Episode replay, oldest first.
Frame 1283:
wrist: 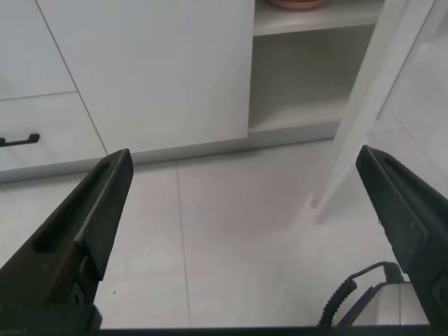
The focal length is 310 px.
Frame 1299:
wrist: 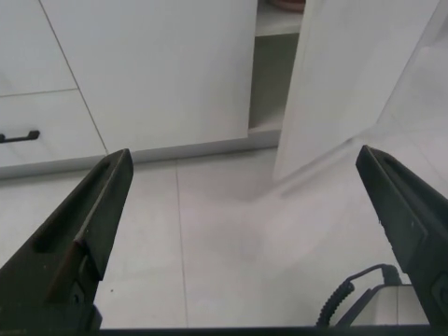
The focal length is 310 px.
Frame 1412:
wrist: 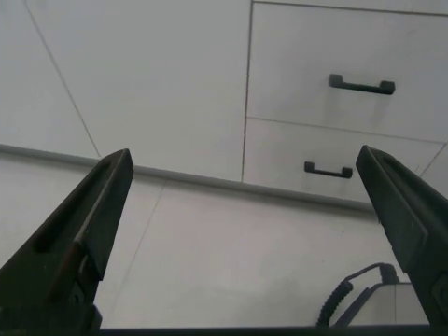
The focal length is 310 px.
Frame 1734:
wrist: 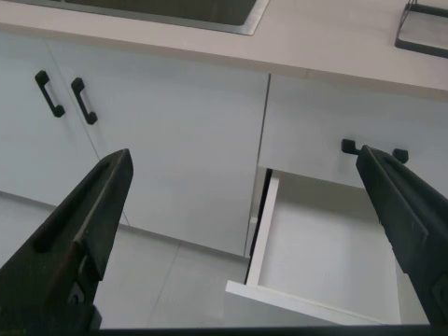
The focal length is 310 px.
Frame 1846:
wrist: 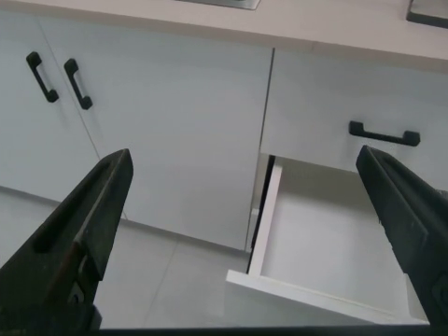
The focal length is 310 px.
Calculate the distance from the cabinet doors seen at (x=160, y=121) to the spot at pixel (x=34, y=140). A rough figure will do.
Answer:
402 mm
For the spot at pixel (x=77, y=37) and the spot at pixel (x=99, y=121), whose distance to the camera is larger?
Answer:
The spot at pixel (x=99, y=121)
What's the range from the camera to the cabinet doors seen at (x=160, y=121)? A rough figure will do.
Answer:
616 mm
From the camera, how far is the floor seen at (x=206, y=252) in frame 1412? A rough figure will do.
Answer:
791 mm
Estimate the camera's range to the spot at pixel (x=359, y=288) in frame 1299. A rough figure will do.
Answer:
712 mm
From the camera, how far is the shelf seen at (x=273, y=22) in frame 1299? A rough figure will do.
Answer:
651 mm
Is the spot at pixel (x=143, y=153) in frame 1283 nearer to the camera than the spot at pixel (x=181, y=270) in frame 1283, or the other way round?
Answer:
The spot at pixel (x=181, y=270) in frame 1283
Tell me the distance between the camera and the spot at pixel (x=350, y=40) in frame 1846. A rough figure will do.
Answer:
412 mm
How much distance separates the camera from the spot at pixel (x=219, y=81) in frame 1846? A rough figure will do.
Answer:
507 mm
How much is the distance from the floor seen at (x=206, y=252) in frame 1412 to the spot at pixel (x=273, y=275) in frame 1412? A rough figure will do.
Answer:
179 mm
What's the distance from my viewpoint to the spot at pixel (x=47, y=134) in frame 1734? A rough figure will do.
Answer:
743 mm
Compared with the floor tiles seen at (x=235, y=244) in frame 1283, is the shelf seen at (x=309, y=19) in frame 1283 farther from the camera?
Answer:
No
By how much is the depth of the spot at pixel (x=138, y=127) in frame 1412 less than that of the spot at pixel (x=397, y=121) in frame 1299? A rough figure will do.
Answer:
348 mm
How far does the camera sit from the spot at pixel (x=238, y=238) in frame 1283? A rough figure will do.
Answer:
799 mm
